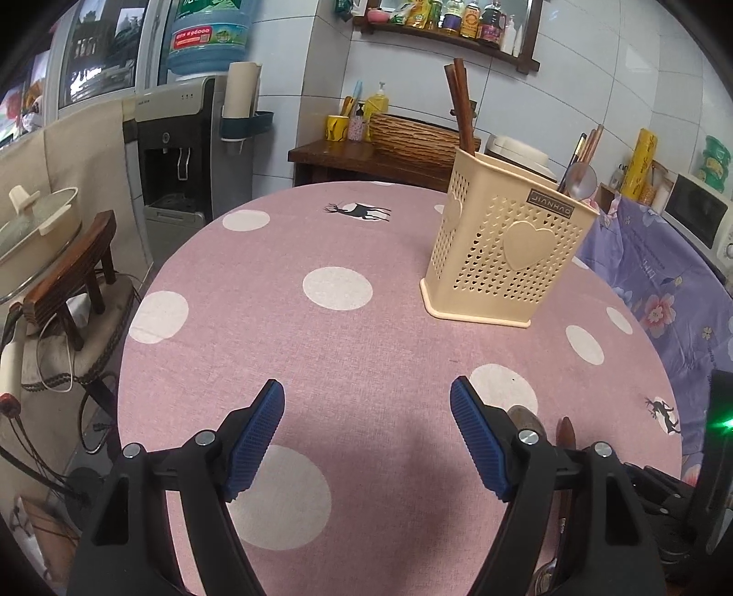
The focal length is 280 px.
**Judge whether the spot at 260,487 lies more than 0.087 m away from the camera.**
yes

**Judge whether the spot at 182,347 lies more than 0.3 m away from the camera.**
no

**Judge whether the spot at 456,102 lies more than 0.09 m away from the camera.**
yes

